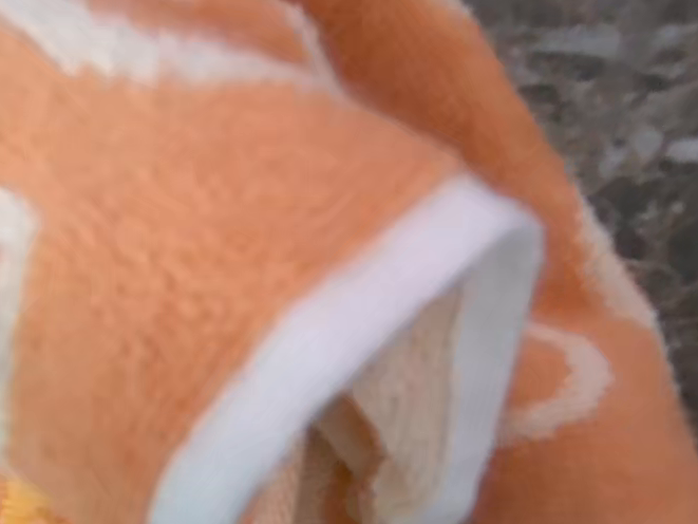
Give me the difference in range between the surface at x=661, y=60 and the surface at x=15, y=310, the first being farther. About 52 mm further away.
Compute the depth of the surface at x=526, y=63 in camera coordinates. 125 mm or so.
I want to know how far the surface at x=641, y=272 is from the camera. Close to 122 mm.
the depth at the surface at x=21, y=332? It's about 71 mm away.
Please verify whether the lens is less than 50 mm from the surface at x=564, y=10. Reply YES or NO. NO
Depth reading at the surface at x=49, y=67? I'd say 75 mm.
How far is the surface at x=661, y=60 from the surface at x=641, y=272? About 29 mm, straight-line.
